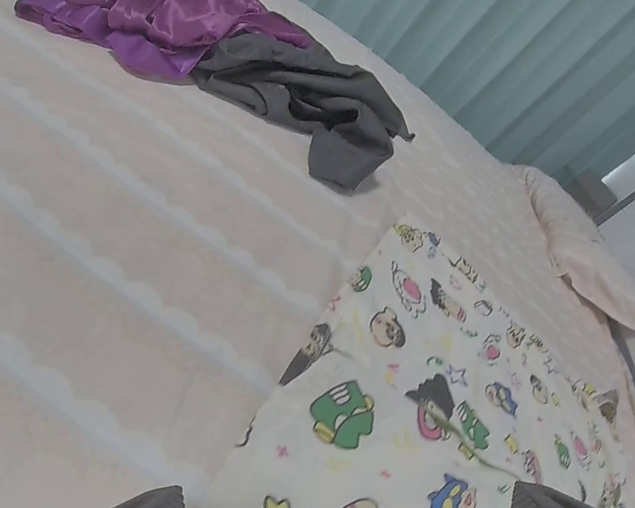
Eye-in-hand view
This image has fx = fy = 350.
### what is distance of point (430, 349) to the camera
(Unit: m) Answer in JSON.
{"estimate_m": 0.311}

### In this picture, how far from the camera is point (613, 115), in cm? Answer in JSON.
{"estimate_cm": 123.6}

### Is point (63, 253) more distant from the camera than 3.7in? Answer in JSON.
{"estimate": true}

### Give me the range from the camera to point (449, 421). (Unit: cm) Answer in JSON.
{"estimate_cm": 25.4}

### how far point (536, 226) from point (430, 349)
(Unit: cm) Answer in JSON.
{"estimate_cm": 76.4}

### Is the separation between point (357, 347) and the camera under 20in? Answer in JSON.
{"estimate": true}

